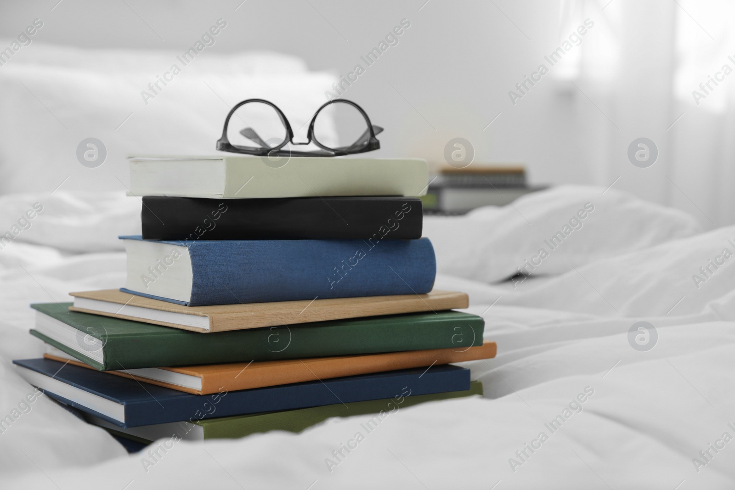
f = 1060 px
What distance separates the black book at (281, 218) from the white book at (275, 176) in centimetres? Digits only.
3.5
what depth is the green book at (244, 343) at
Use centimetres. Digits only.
74.6
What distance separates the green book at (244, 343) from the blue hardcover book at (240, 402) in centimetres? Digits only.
4.4
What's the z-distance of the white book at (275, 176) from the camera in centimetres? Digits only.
78.7
